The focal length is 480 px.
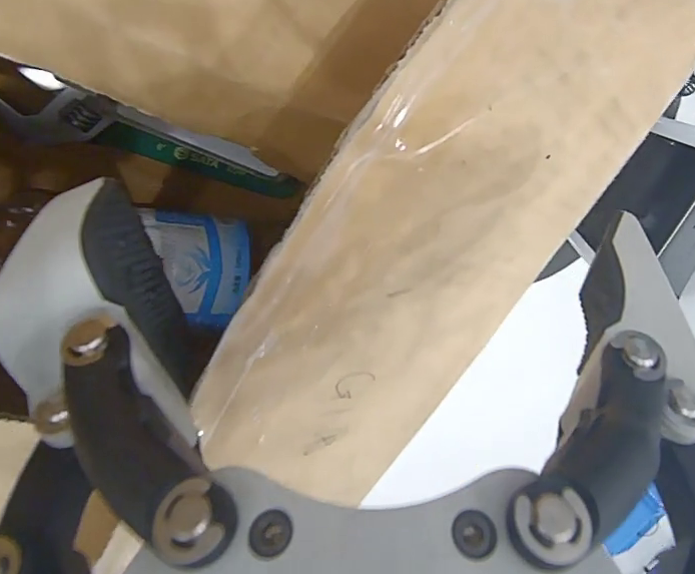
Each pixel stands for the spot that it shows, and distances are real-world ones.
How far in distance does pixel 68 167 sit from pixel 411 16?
0.633 feet

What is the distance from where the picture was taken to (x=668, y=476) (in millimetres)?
85

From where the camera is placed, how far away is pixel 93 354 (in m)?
0.09

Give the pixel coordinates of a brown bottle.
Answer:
[195, 263]

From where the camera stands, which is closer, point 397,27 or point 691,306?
point 397,27

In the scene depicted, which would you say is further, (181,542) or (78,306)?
(78,306)

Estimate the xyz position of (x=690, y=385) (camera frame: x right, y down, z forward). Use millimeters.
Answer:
(61, 18, 85)

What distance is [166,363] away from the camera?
10.4 centimetres

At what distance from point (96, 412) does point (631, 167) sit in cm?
75.3

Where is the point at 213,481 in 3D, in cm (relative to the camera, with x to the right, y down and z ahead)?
(-1.7, 2.5, 6.9)

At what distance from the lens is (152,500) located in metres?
0.07

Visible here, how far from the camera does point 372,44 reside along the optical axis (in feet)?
0.43

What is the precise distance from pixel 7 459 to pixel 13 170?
15.2 centimetres

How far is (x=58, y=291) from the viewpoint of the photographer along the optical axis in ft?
0.30

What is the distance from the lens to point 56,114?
216 mm

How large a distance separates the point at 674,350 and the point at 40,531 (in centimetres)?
11.1

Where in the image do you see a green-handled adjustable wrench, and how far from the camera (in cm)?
[156,138], 23.7 cm

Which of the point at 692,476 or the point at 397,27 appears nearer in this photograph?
the point at 692,476

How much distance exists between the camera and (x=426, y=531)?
6.4cm
